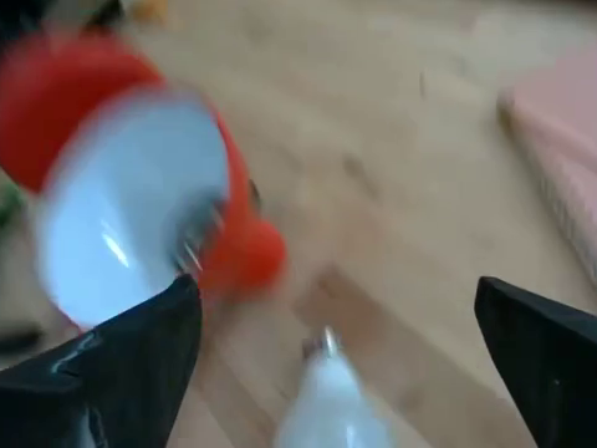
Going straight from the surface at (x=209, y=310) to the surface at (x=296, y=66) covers 233 mm.
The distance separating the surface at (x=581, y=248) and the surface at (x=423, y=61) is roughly 186 mm.
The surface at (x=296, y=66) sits 375 mm from the camera.
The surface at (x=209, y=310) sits 296 mm from the camera.
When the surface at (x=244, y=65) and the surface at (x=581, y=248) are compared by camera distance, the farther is the surface at (x=244, y=65).
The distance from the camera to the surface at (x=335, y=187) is 302 mm.
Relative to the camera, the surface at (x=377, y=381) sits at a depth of 233 mm.
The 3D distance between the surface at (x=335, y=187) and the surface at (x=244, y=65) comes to 185 mm.
